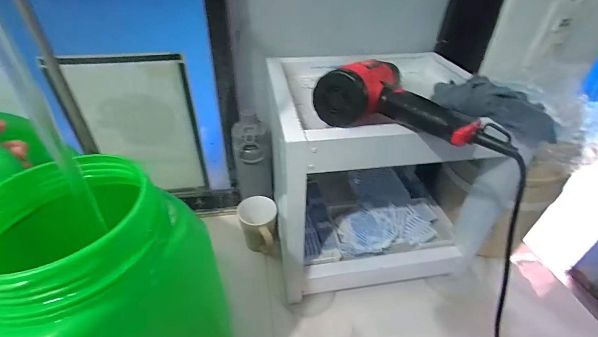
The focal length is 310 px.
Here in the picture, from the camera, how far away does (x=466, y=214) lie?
555 mm

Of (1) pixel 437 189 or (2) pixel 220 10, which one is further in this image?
(1) pixel 437 189

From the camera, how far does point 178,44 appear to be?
1.732ft

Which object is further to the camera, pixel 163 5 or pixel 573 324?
pixel 573 324

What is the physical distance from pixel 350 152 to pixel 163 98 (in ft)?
1.37

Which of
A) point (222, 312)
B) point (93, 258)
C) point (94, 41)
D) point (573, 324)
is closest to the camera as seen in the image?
point (93, 258)

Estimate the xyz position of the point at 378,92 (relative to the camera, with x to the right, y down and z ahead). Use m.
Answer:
(0.101, -0.096, 0.393)

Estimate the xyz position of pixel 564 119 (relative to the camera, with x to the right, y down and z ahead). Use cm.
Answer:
(44.0, -8.2, 51.6)

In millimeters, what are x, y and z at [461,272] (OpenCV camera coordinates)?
(319, 205, 611)

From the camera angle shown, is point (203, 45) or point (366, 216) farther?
point (366, 216)

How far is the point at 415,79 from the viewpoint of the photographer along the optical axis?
2.010 feet

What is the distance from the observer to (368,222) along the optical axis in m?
0.61

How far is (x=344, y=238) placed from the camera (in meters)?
0.61

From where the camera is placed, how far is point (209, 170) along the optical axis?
695 mm

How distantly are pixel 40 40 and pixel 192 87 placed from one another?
0.26m

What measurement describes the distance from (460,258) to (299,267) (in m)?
0.31

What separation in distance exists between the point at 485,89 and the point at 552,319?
19.04 inches

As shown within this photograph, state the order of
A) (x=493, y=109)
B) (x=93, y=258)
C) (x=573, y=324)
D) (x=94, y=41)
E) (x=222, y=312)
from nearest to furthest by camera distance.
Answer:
1. (x=93, y=258)
2. (x=222, y=312)
3. (x=493, y=109)
4. (x=94, y=41)
5. (x=573, y=324)

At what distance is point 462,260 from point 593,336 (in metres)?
0.24

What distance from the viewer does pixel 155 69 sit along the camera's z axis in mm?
576

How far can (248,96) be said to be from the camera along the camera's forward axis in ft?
2.05

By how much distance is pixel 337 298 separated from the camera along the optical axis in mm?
602

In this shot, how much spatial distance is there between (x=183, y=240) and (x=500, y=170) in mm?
465
